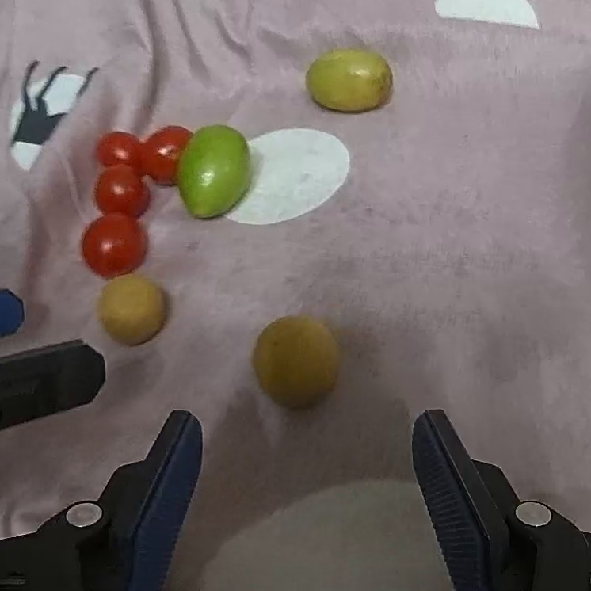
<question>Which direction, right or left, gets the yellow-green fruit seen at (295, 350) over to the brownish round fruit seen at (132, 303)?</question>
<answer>left</answer>
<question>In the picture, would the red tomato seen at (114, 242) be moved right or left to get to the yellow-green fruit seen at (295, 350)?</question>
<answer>right</answer>
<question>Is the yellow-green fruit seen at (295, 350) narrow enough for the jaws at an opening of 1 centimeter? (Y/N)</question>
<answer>N</answer>
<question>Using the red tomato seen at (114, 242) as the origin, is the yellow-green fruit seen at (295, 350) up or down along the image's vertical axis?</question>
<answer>down</answer>
